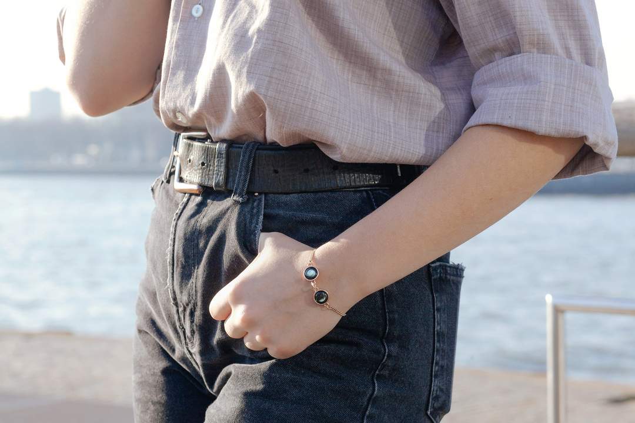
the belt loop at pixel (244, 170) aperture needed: 12 mm
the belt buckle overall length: 62 mm
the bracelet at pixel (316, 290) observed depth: 918 mm
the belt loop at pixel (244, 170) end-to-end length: 58 mm
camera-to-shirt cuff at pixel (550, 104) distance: 913 mm
